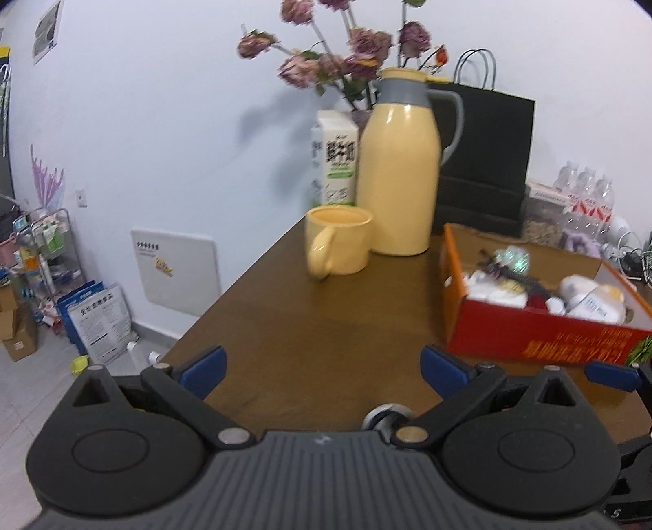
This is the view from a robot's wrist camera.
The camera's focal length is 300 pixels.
Of the black paper bag at (485, 151) and the yellow mug at (338, 245), the camera is closer to the yellow mug.
The z-distance from the camera to the brown table at (318, 326) is 342 mm.
Of the milk carton at (334, 163) and point (274, 280), the one nearer the lens is point (274, 280).
The estimated depth of the red cardboard box at (542, 332) from the camera is 251 mm.
